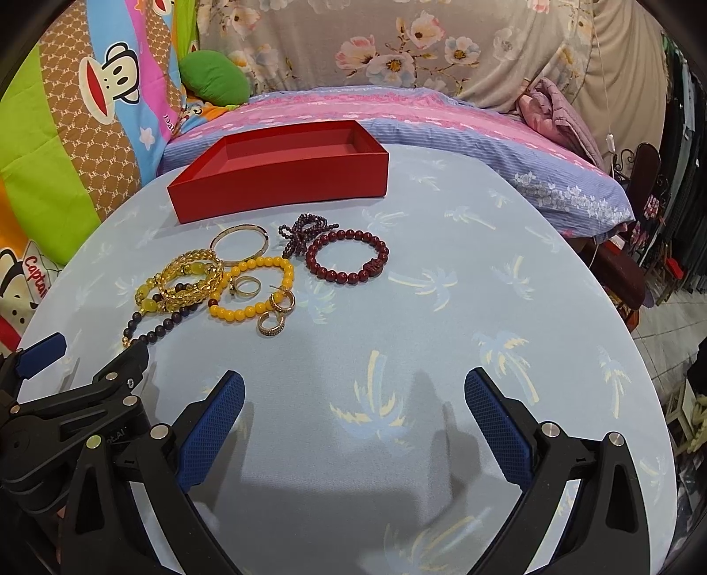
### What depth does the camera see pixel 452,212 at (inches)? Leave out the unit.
10.5

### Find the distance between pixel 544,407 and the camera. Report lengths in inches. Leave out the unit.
4.9

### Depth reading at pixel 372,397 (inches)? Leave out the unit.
5.4

